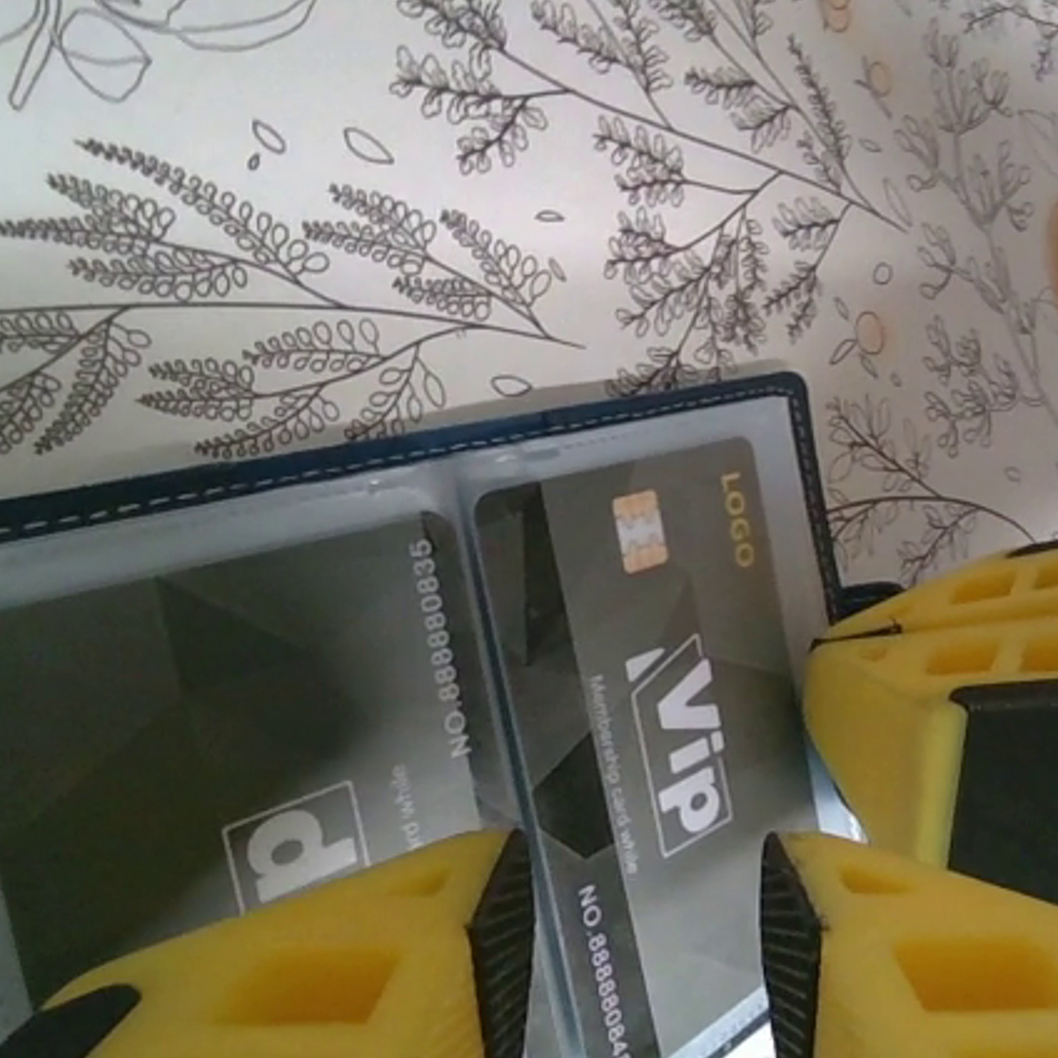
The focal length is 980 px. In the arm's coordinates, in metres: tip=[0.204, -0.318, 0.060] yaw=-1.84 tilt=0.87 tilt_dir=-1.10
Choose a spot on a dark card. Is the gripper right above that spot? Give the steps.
Dark card: at (635, 605)
Where the gripper would land: (463, 819)
Gap right in the picture ≈ 0.028 m
Gap up in the picture ≈ 0.026 m
Picture right, in the arm's axes = (cos(yaw), sin(yaw)) = (cos(-1.84), sin(-1.84)) = (-0.266, -0.964)
Picture up, in the arm's axes = (-sin(yaw), cos(yaw)) = (0.964, -0.266)
Move = gap right * picture right + gap up * picture up = 0.028 * (-0.266, -0.964) + 0.026 * (0.964, -0.266) = (0.018, -0.034) m
Goal = tip + move = (0.204, -0.318) + (0.018, -0.034) = (0.222, -0.352) m
Distance to move = sqrt(0.018^2 + (-0.034)^2) = 0.038 m
Lined up (within 0.02 m)? 0.038 >= 0.02, so no
